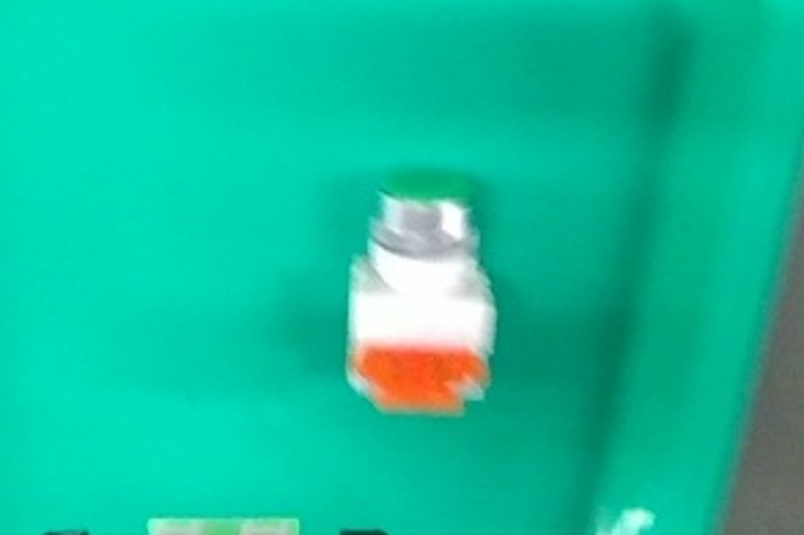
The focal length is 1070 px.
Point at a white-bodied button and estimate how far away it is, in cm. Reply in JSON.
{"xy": [421, 308], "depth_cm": 28.9}
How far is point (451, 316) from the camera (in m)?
0.29
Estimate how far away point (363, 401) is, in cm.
33.2
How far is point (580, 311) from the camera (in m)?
0.32
